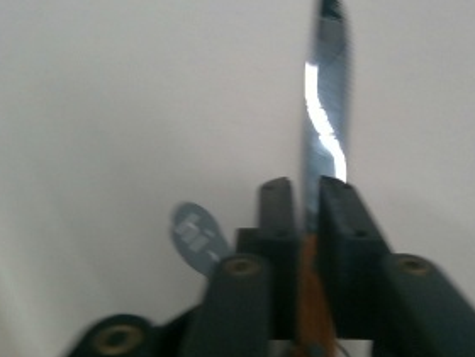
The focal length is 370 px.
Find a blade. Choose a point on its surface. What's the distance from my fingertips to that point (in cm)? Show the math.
Where the fingertips would meet: pixel (297, 215), depth: about 11.2 cm
Blade: pixel (326, 67), depth: about 14.7 cm
Forward = object depth - fingertip depth = 14.7 - 11.2 = 3.5 cm
Right of the fingertips: about 1.4 cm
Down from the fingertips: about -5.6 cm
Straight-line distance = sqrt(forward^2 + right^2 + down^2) = sqrt(3.5^2 + 1.4^2 + (-5.6)^2) = 6.8 cm
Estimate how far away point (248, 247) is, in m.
0.082
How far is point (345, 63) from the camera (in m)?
0.146
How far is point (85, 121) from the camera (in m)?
0.156
